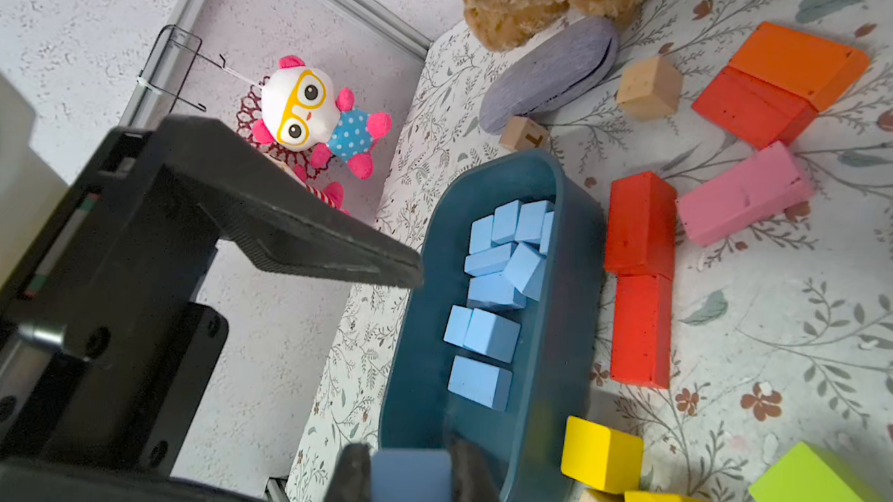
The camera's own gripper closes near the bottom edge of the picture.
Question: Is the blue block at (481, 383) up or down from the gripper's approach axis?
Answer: down

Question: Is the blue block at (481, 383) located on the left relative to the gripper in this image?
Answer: no

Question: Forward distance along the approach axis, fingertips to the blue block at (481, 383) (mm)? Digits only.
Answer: 209

